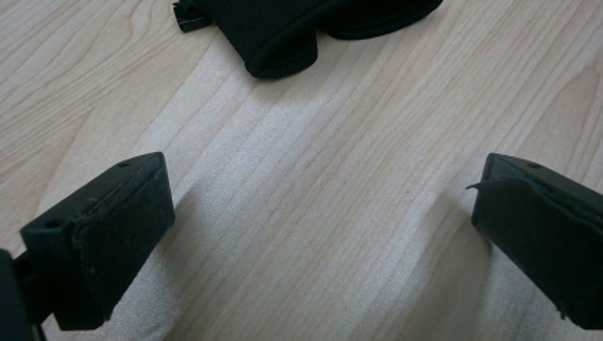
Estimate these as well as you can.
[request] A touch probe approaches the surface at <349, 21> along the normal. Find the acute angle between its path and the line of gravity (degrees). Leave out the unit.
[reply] 20
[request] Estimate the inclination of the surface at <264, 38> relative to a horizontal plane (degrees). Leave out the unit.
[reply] 30
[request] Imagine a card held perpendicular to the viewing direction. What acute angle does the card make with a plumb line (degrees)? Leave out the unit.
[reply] 68
